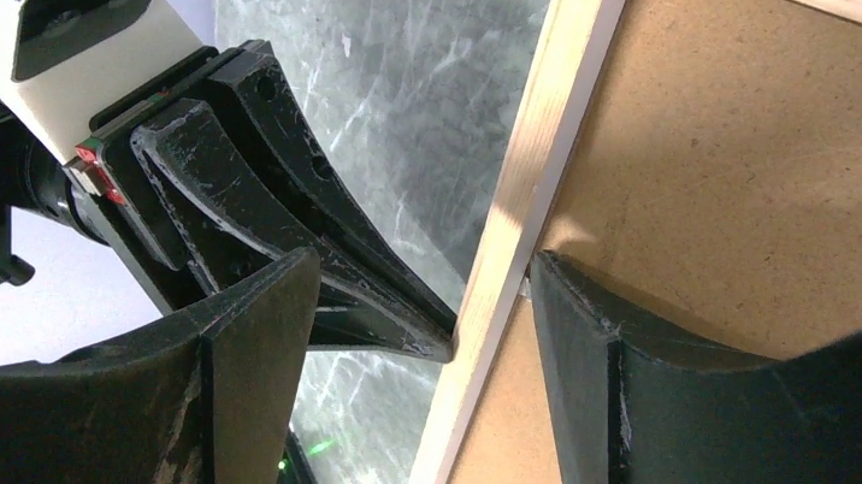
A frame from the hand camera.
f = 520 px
Q1. Give me the side offset to the plain brown fibreboard backing board at (749,207), measured from the fingertips. Tell me briefly.
A1. 65 mm to the right, more or less.

Q2. What is the depth value of the plain brown fibreboard backing board at (749,207)? Tell me briefly.
A2. Roughly 101 mm from the viewpoint.

